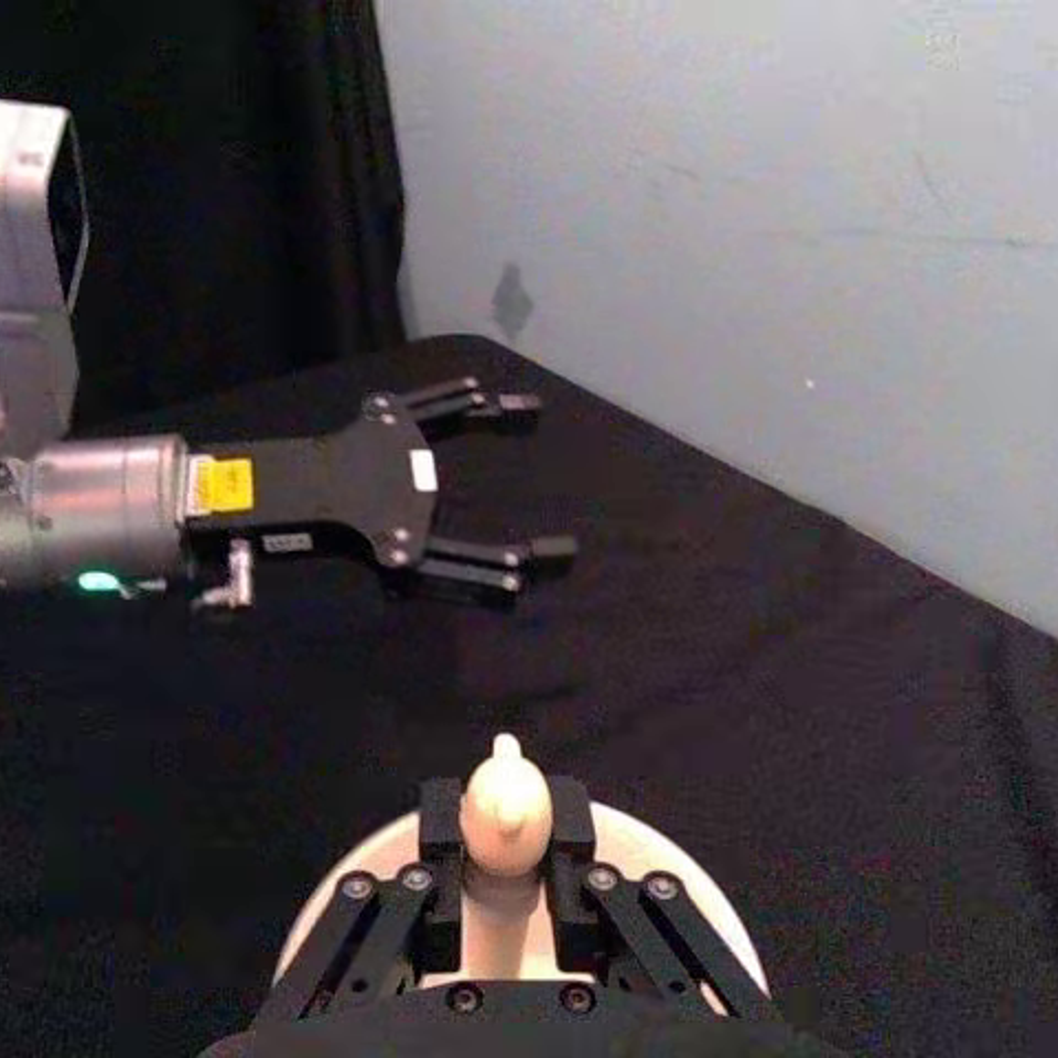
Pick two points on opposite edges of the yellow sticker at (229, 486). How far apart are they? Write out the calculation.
Actual size ≈ 2.3 cm
Opposite edges: (190, 486), (252, 486)
Apparent size = 252 − 190 = 62 px
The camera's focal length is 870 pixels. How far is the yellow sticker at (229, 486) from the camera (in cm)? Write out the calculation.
Distance = focal length × actual size / apparent size = 870 × 2.3 / 62 = 32.3 cm
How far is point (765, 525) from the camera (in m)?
0.527
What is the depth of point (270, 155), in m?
0.880
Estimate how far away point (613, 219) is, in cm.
62.8
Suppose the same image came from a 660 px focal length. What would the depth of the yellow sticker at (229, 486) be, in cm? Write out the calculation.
Distance = focal length × actual size / apparent size = 660 × 2.3 / 62 = 24.5 cm
